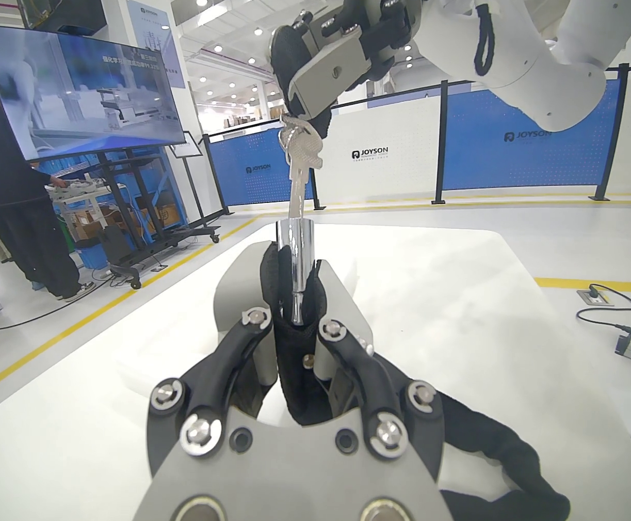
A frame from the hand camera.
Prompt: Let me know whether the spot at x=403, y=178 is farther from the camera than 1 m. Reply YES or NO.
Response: YES.

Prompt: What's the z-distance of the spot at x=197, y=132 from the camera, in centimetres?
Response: Approximately 327.4 cm.

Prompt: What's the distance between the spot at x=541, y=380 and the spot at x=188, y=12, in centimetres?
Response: Approximately 569.6 cm.

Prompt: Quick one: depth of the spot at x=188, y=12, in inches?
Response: Approximately 140.3 in.

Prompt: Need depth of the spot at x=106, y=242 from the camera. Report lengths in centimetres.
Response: Approximately 186.4 cm.

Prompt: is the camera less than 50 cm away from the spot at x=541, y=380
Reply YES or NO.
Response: YES.

